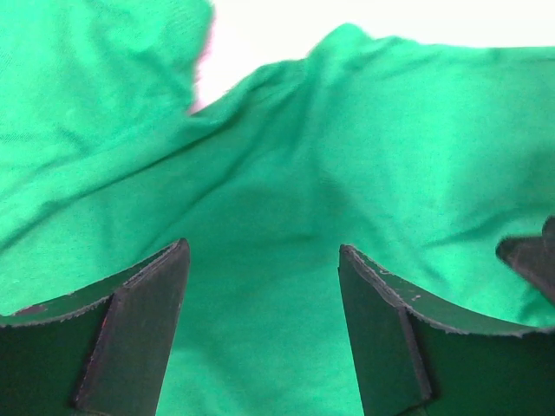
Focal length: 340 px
[INFO] the green cloth at (408, 151) side relative to gripper (left/right): right
[INFO] forward distance from the jaw tips along the gripper's axis to the green cloth at (408, 151): 0.080 m
